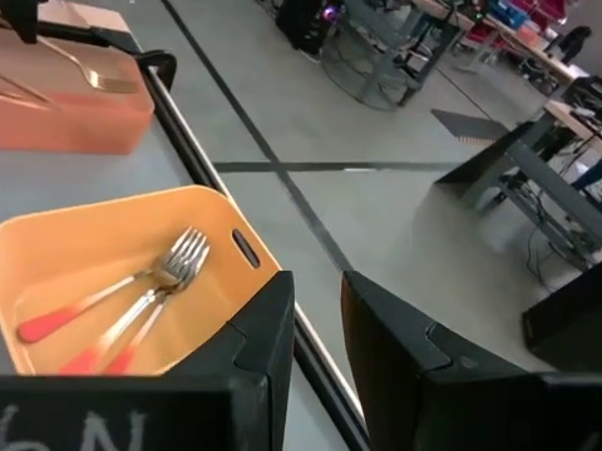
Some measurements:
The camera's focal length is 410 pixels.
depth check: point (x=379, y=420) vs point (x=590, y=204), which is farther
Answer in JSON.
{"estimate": "point (x=590, y=204)"}
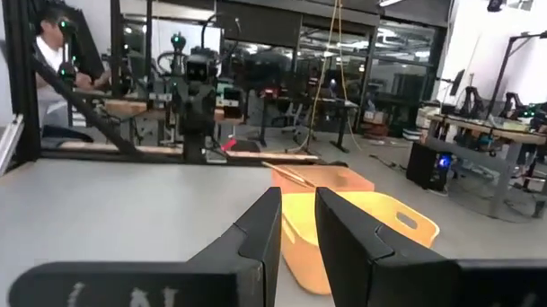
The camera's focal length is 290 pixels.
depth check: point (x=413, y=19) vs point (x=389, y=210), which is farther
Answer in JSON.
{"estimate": "point (x=413, y=19)"}
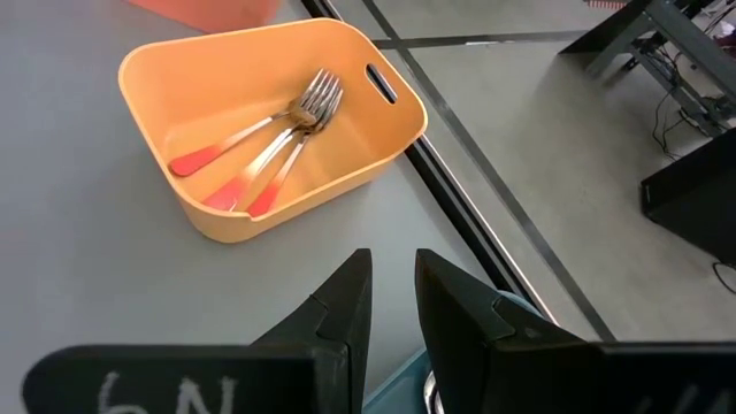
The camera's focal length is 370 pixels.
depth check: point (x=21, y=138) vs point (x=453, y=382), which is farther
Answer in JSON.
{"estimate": "point (x=21, y=138)"}
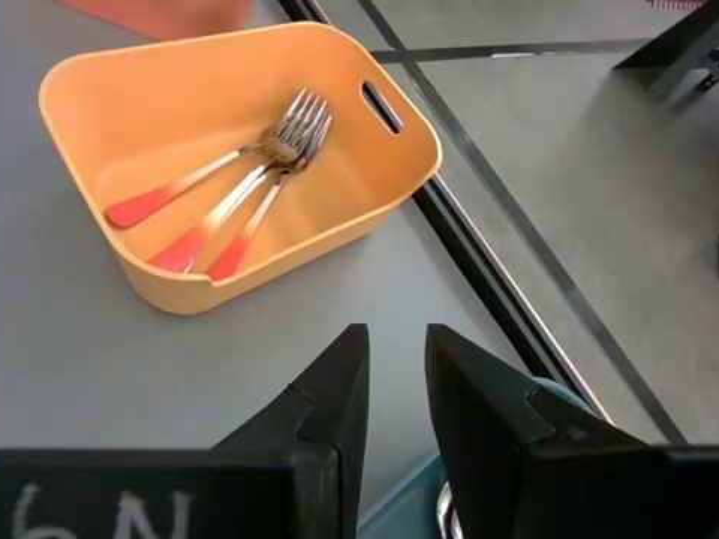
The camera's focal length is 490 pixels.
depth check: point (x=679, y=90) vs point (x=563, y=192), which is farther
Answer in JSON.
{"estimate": "point (x=679, y=90)"}
